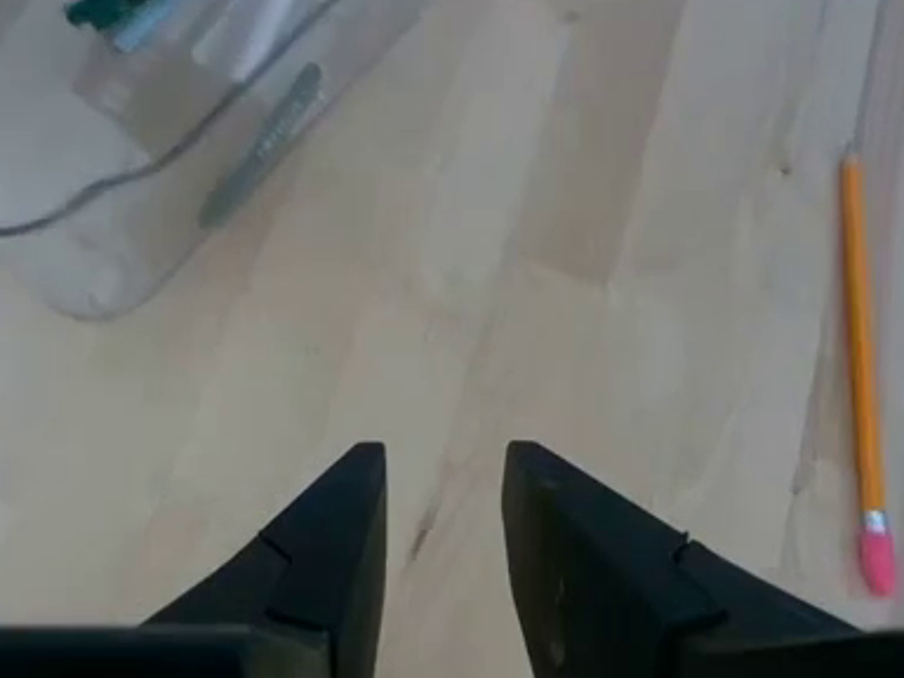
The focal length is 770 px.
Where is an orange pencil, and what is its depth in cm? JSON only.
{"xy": [876, 549], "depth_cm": 29.6}
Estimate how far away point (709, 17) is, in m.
0.369
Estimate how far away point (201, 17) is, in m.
0.342
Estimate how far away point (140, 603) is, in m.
0.273
